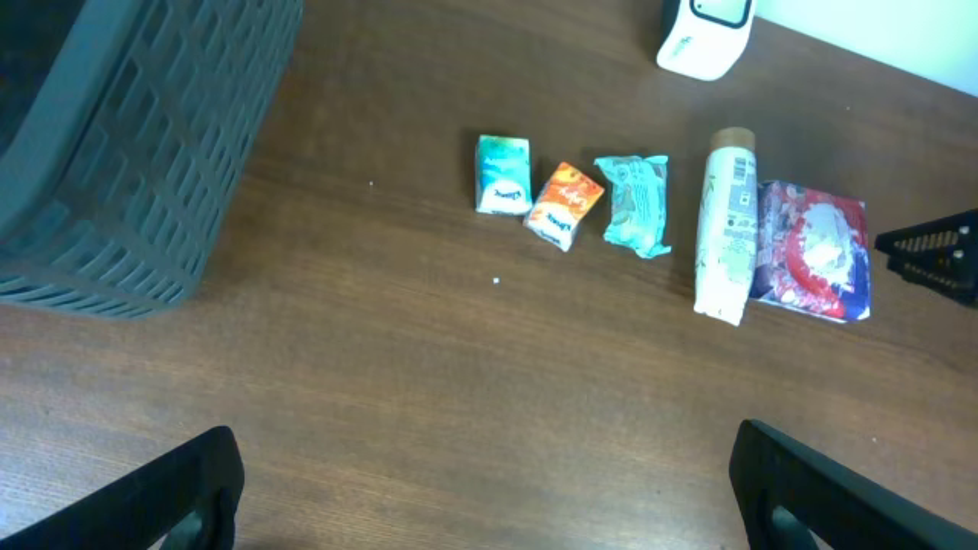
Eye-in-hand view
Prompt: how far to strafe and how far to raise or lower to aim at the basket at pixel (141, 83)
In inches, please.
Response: Left: 6.4 inches, up: 2.0 inches.

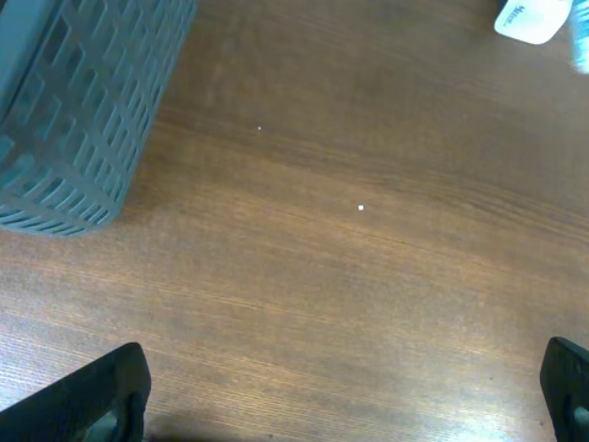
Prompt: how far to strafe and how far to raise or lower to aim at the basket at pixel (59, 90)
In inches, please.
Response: Left: 7.0 inches, up: 1.5 inches.

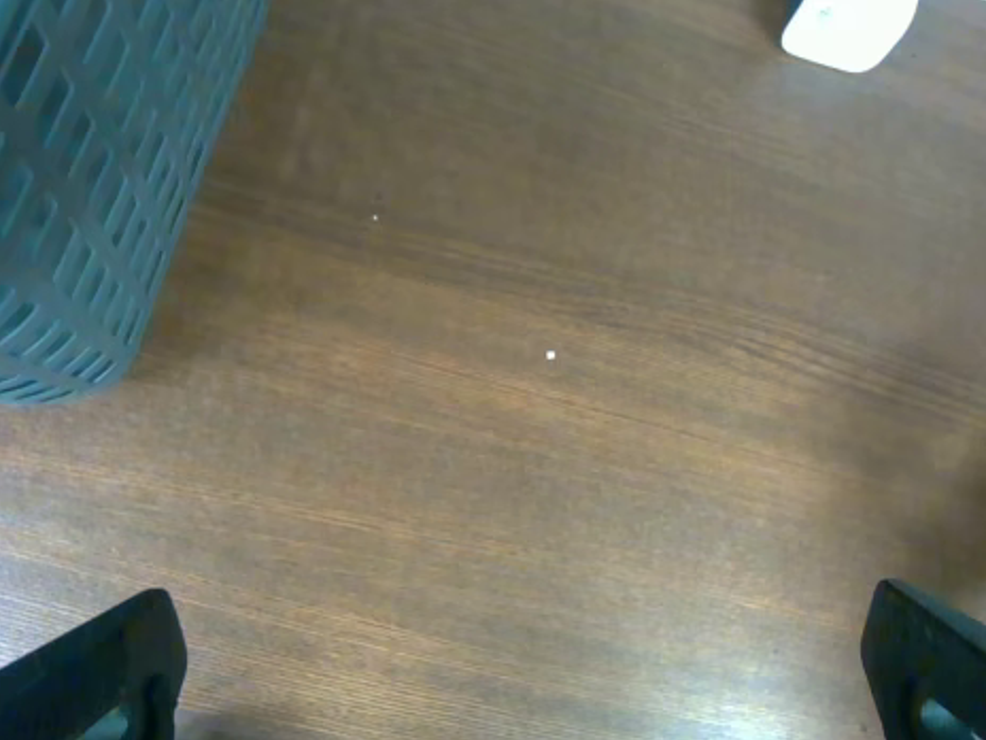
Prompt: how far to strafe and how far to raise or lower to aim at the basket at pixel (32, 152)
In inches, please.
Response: Left: 7.0 inches, up: 1.5 inches.

